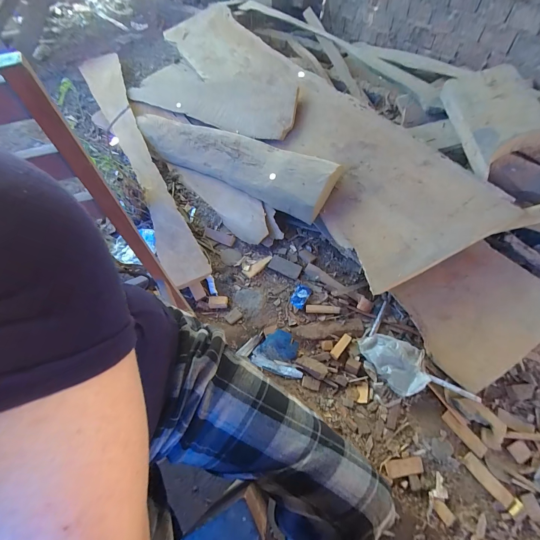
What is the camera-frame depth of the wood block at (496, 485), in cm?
85.1
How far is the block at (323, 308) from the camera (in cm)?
116.1
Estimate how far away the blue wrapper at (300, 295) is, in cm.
119.8
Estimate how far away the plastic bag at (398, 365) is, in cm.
102.6
